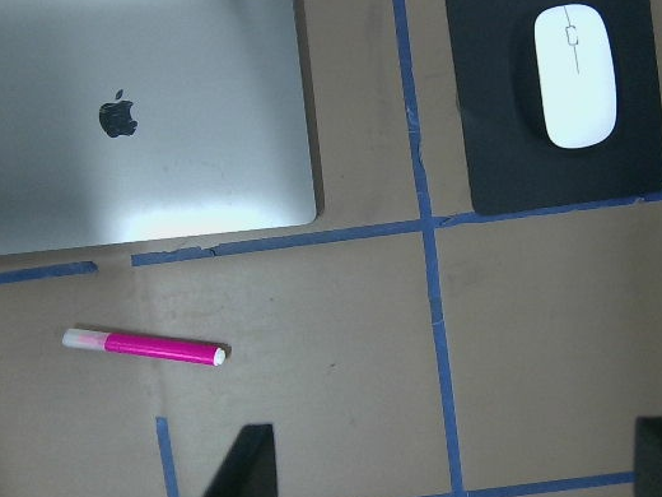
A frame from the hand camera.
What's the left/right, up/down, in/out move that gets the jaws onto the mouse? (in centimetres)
To bring the fingertips to the mouse, the gripper must move 11.8 centimeters right, 13.5 centimeters up and 32.0 centimeters forward.
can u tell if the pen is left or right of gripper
In the photo, the pen is found to the left of the gripper.
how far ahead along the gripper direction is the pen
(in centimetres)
In the gripper's forward direction, the gap from the tips to the pen measures 32.9 centimeters.
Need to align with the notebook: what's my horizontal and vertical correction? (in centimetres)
Pointing the fingers straight at the notebook calls for a shift of 22.2 centimeters left and 11.4 centimeters up.
